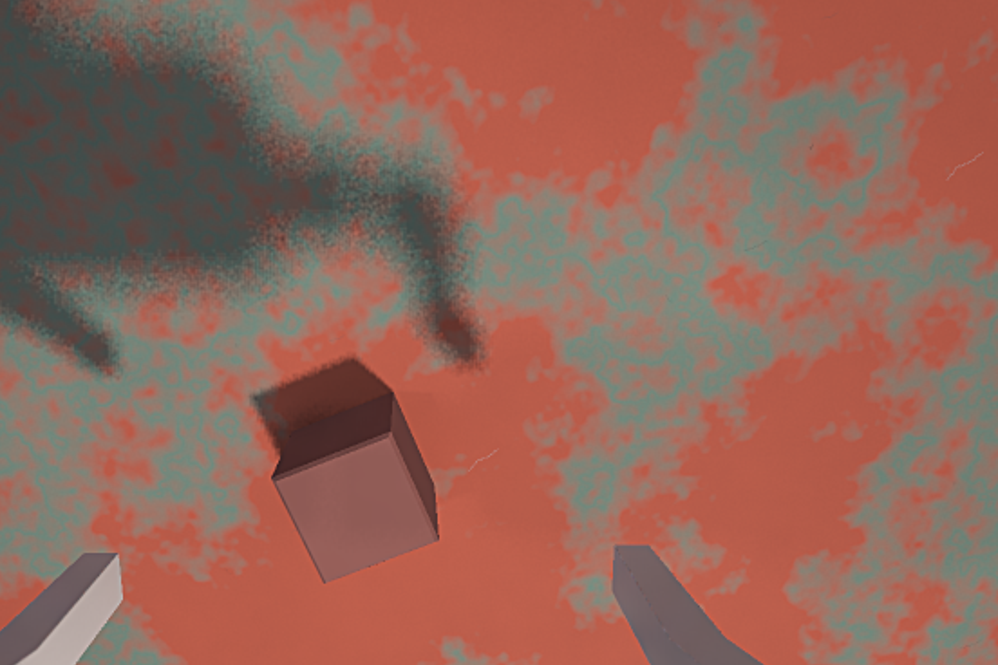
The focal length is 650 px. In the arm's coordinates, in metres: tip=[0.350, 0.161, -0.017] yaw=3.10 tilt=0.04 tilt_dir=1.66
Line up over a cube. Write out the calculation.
Cube: pixel (357, 488)
Going straight down, the gripper lands at: (377, 481)
Offset right in the image ≈ -0.006 m
Offset up in the image ≈ -0.002 m
Image right, in the arm's axes = (cos(yaw), sin(yaw)) = (cos(3.10), sin(3.10)) = (-0.999, 0.042)
Image up, in the arm's axes = (-sin(yaw), cos(yaw)) = (-0.042, -0.999)
Move = offset right × image right + offset up × image up = -0.006 × (-0.999, 0.042) + (-0.002) × (-0.042, -0.999) = (0.006, 0.002) m
New position = tip + move = (0.350, 0.161) + (0.006, 0.002) = (0.356, 0.163) m
Length of the move = √(0.006² + 0.002²) = 0.006 m
Lined up before moving (within 0.02 m)? 0.006 < 0.02, so yes
